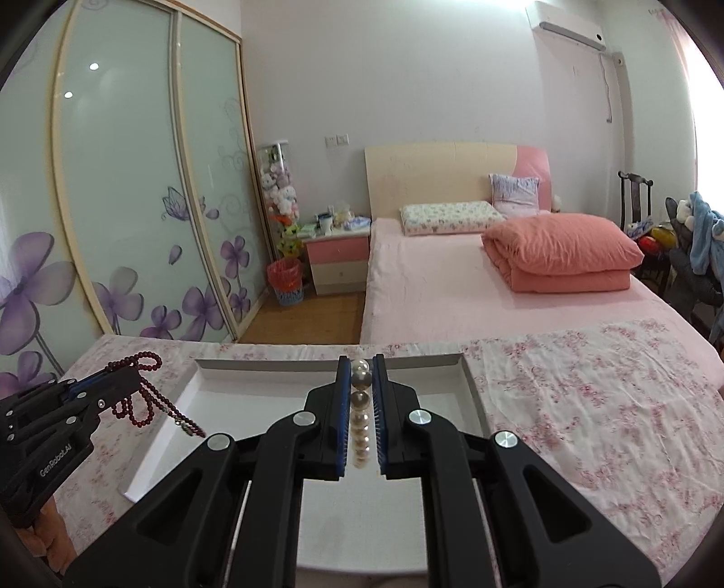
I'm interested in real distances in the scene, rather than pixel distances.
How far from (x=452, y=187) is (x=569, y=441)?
201.6 centimetres

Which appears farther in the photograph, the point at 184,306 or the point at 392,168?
the point at 392,168

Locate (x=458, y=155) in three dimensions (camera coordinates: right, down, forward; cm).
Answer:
(71.7, -102.1, 179.7)

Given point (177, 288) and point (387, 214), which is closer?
point (177, 288)

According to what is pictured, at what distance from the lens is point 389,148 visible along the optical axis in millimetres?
1833

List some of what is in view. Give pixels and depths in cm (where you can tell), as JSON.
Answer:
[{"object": "red beads", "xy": [148, 395], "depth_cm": 13.5}, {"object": "pearl string", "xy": [361, 421]}]

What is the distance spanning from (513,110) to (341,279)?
1945 mm

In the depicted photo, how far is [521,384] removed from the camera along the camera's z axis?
26.0 cm

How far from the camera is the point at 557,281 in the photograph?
89.9 cm

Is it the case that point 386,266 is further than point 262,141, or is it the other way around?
point 262,141

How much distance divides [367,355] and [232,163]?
189.3 centimetres

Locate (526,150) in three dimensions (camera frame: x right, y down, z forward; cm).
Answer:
(129.3, -112.9, 170.4)

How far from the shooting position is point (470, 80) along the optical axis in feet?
5.066

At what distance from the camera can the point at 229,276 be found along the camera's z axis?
1.655 metres

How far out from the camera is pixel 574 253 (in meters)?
0.838

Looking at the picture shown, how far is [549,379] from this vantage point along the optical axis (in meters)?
0.254

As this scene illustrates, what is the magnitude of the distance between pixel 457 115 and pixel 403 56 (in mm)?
628

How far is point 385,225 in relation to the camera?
6.204 feet
